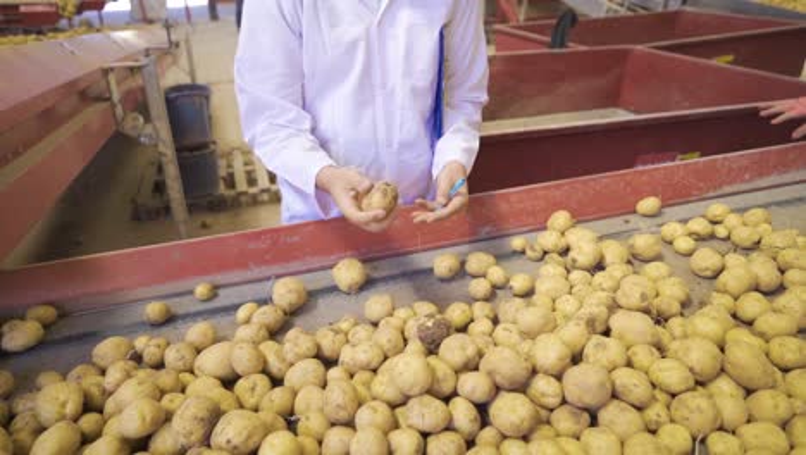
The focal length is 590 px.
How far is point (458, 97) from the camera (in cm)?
116.8
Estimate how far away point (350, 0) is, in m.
0.982
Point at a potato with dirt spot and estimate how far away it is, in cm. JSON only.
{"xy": [748, 366], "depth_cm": 82.1}
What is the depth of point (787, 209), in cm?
122.8
